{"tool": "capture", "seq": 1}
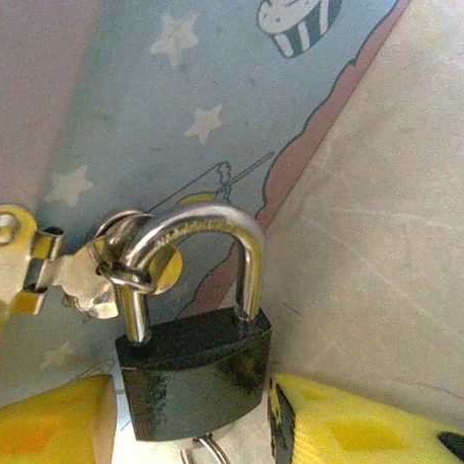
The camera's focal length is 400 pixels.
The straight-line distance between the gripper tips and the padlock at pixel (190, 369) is 16 mm.
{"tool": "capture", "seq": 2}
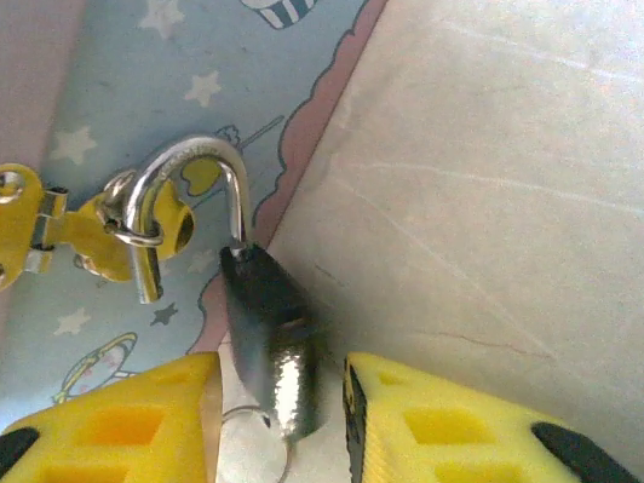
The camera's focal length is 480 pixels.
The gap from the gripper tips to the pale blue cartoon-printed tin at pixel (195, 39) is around 64 mm.
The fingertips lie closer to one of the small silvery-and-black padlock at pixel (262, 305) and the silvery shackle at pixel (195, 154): the small silvery-and-black padlock.
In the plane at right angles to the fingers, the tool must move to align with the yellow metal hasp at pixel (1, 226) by 42 mm to the left and 37 mm up.
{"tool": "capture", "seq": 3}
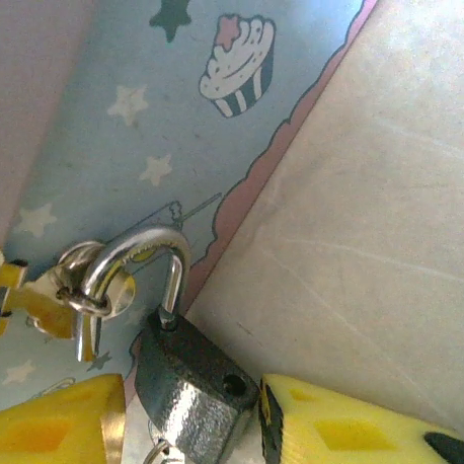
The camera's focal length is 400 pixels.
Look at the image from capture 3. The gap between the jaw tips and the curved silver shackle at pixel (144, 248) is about 39 mm.
